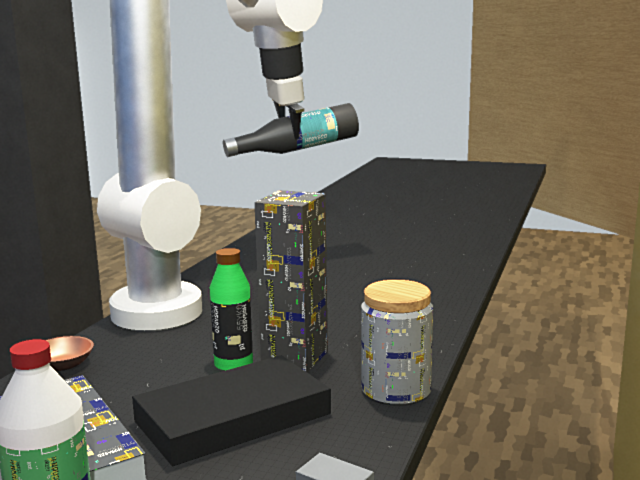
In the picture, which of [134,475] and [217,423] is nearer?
[134,475]

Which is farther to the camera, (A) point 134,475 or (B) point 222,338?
(B) point 222,338

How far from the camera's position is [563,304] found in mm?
3776

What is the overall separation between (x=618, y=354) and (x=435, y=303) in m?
2.301

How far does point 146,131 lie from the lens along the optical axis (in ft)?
3.485

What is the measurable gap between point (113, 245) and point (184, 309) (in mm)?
3972

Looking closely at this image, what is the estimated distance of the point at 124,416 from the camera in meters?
0.871

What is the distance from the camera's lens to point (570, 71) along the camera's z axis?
5184mm

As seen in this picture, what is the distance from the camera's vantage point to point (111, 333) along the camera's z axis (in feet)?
3.633

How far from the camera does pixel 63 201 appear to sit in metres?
2.272

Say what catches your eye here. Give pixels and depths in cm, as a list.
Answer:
- box (292, 276): 93.8 cm

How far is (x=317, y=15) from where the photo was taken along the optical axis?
1205mm

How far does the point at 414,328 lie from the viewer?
0.855 metres

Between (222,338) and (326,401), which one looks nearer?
(326,401)

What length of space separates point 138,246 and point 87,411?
33.3 cm

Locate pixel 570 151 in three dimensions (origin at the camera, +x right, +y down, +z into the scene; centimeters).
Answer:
(172.1, -60.8, 528.2)

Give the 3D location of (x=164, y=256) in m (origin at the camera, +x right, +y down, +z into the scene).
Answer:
(-0.226, 0.024, 1.115)

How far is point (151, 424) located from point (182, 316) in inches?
12.89
